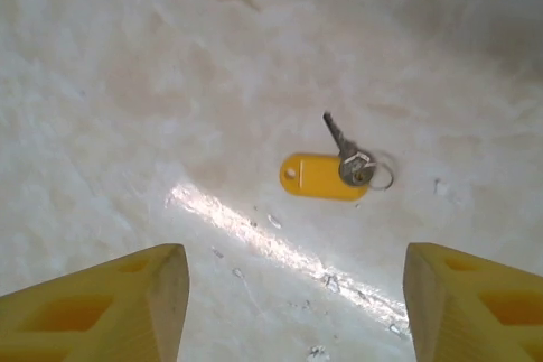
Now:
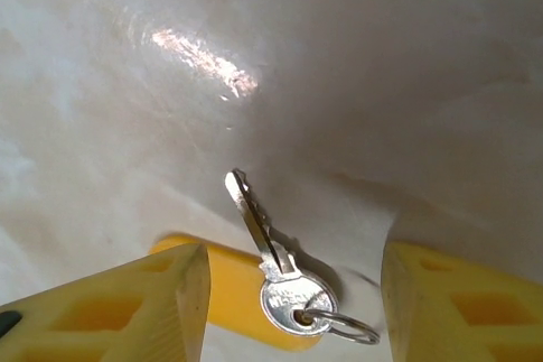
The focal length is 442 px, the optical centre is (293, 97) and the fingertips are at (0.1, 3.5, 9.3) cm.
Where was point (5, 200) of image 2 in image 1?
[198, 159]
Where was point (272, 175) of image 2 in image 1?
[343, 111]
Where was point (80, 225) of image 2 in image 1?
[241, 163]
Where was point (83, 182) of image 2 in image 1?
[248, 137]
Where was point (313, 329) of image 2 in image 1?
[364, 182]
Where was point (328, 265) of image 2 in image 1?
[370, 150]
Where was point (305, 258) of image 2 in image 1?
[359, 148]
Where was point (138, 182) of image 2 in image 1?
[278, 131]
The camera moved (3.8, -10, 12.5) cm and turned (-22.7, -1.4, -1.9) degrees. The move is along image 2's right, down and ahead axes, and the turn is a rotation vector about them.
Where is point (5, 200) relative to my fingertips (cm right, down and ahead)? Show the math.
In image 1: (198, 159)
Lens distortion: small
Without the rotation = (198, 159) rotated by (22.7, 1.4, 1.9) degrees = (208, -22)
Parallax in y = -22 − 200 = -222 px
Pixels from centre = -22 − 97 = -119 px
Depth = (focal length × move down − pixels from centre × move ahead) / parallax = (442 × (-10) − (-119) × 12.5) / (-222) = (-4420 − (-1487.5)) / (-222) = -2932.5 / (-222) = 13.2 cm
Right of the camera = (x − centre x) × depth / focal length = (5 − 293) × 13.2 / 442 = -8.6 cm
Down from the camera = (y − centre y) × depth / focal length = (200 − 97) × 13.2 / 442 = 3.1 cm
From the fingertips = (right, down, depth) − fingertips = (-8.6, 3.1, 13.2) − (0.1, 3.5, 9.3) = (-8.7, -0.4, 3.9) cm
Is that point where the fingertips would close? no
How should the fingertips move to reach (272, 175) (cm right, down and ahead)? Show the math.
In image 1: (343, 111)
Lens distortion: small
Without the rotation = (343, 111) rotated by (22.7, 1.4, 1.9) degrees = (361, -70)
Parallax in y = -70 − 175 = -245 px
Pixels from centre = -70 − 97 = -167 px
Depth = (focal length × move down − pixels from centre × move ahead) / parallax = (442 × (-10) − (-167) × 12.5) / (-245) = (-4420 − (-2087.5)) / (-245) = -2332.5 / (-245) = 9.5 cm
Right of the camera = (x − centre x) × depth / focal length = (272 − 293) × 9.5 / 442 = -0.5 cm
Down from the camera = (y − centre y) × depth / focal length = (175 − 97) × 9.5 / 442 = 1.7 cm
From the fingertips = (right, down, depth) − fingertips = (-0.5, 1.7, 9.5) − (0.1, 3.5, 9.3) = (-0.6, -1.8, 0.2) cm
Is that point where the fingertips would close? maybe
